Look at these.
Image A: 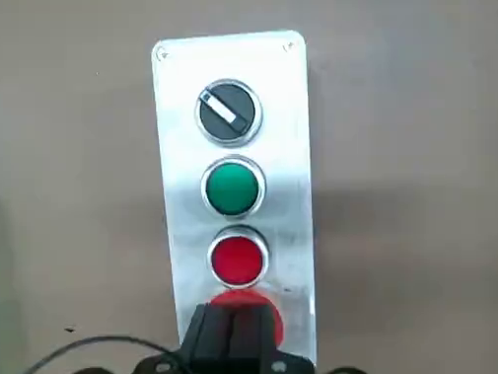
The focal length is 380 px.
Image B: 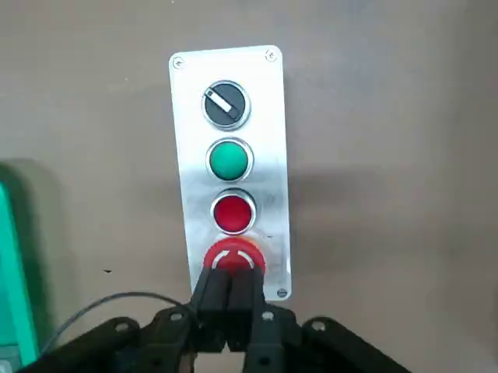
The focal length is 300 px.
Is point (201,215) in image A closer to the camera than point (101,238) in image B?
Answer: Yes.
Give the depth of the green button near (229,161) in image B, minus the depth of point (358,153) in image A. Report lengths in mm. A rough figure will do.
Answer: -55
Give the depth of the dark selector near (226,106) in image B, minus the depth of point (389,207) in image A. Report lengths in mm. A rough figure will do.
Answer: -68
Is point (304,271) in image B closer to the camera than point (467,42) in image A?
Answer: No.
